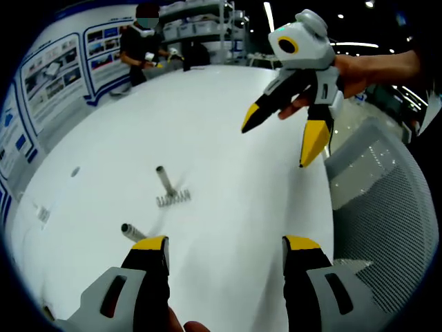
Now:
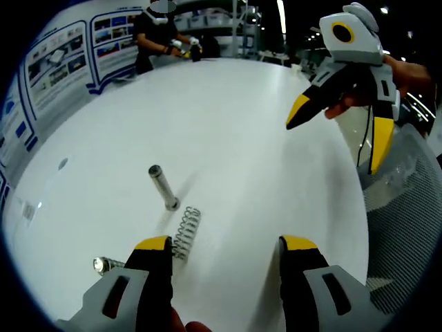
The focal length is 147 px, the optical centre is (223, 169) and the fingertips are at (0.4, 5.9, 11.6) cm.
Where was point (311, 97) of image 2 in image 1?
[260, 105]
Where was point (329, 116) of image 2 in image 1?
[282, 117]
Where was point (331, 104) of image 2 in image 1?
[283, 107]
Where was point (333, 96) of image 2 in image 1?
[284, 100]
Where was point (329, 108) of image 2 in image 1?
[281, 111]
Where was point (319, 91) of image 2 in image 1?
[269, 99]
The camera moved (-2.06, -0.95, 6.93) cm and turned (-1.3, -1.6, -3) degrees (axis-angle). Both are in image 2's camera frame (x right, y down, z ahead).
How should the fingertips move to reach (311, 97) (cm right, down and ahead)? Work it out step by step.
Match in image 1: (260, 105)
Lens distortion: too large to triangulate
Estimated depth ≈ 13.4 cm
Right of the camera ≈ 10.2 cm
Down from the camera ≈ -8.3 cm
From the fingertips = (right, down, depth) − fingertips = (10.2, -8.3, 13.4) − (0.4, 5.9, 11.6) = (9.8, -14.2, 1.8) cm
If I closed now, would that point be between the fingertips? no
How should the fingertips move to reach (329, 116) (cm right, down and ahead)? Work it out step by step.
Match in image 1: (282, 117)
Lens distortion: too large to triangulate
Estimated depth ≈ 15.1 cm
Right of the camera ≈ 14.4 cm
Down from the camera ≈ -7.2 cm
From the fingertips = (right, down, depth) − fingertips = (14.4, -7.2, 15.1) − (0.4, 5.9, 11.6) = (14.0, -13.1, 3.5) cm
If I closed now, would that point be between the fingertips? no
